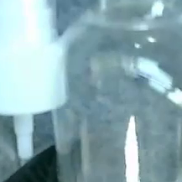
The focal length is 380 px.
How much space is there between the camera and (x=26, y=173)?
108mm

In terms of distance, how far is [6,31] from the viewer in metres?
0.094

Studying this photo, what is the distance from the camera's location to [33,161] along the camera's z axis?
4.48 inches

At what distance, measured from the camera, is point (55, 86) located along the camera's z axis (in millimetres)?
98

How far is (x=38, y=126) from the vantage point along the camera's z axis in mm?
119

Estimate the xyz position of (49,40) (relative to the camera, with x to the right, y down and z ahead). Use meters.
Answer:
(-0.010, -0.013, 0.096)

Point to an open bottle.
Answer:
(131, 108)

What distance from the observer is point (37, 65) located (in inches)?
3.79

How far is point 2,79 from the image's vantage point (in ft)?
0.319

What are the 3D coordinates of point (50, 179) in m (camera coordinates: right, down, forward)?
(-0.011, 0.025, 0.110)

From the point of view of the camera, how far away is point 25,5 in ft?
0.302
